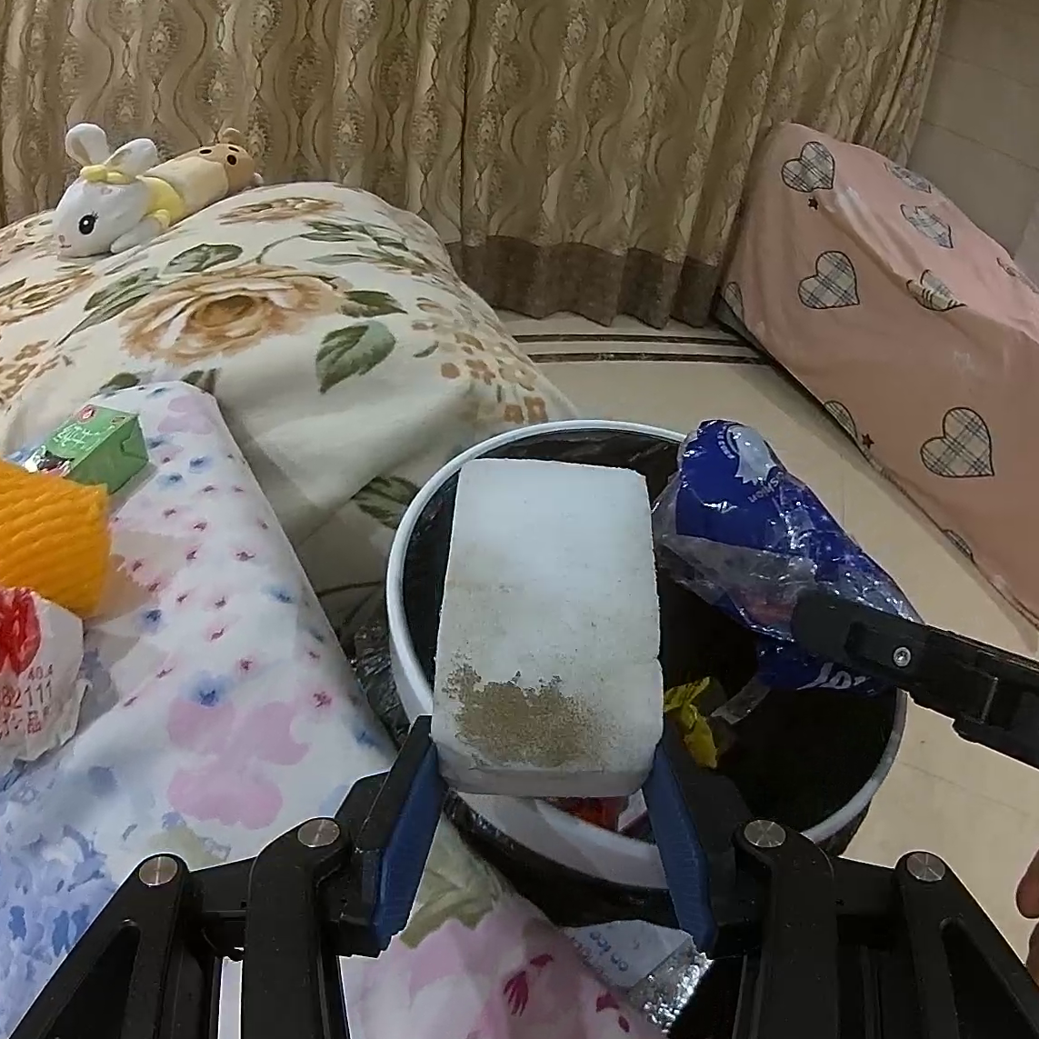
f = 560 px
Considering the gripper fingers open to 2 centimeters, is the white rectangular foam block @ (548,676) too wide to fit between them?
=> yes
To get to the white rectangular foam block @ (548,676) in this view, which way must the small green carton @ (99,446) slide, left or right?
=> right
To get to the white rectangular foam block @ (548,676), what vertical direction in the photo does the small green carton @ (99,446) need to move in?
=> down
Relative to where the small green carton @ (99,446) is, is the white rectangular foam block @ (548,676) closer to the lens or farther from it?
=> closer
